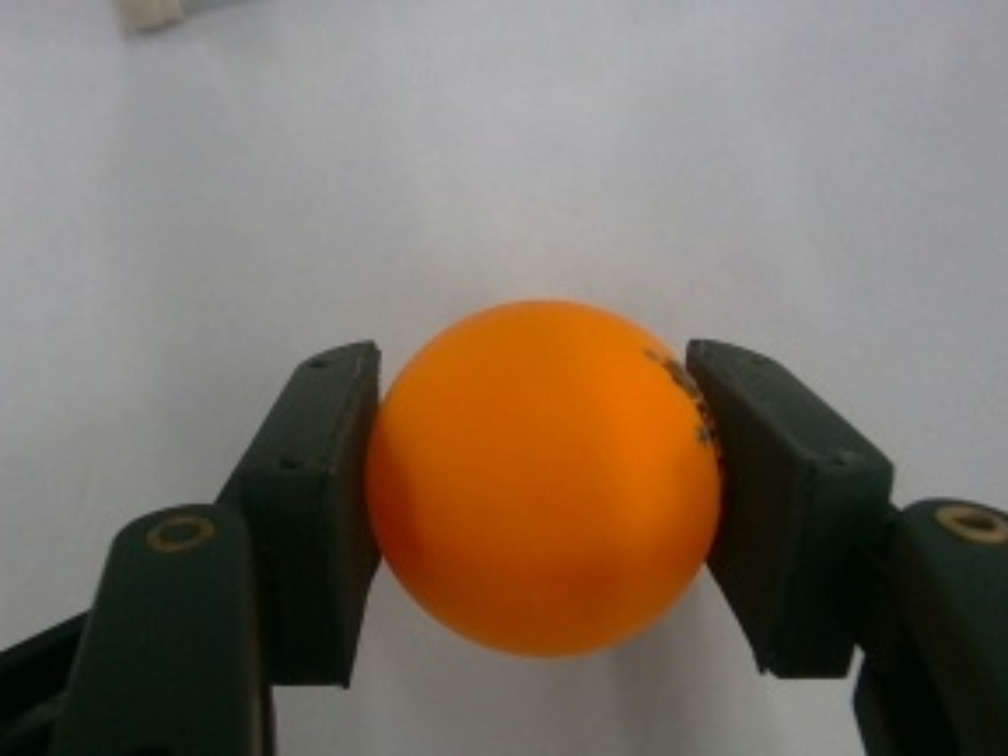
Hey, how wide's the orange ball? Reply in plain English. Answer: To grasp the orange ball, the gripper must open about 4.0 cm.
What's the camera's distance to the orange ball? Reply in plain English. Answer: The distance from the camera to the orange ball is 8.0 cm.
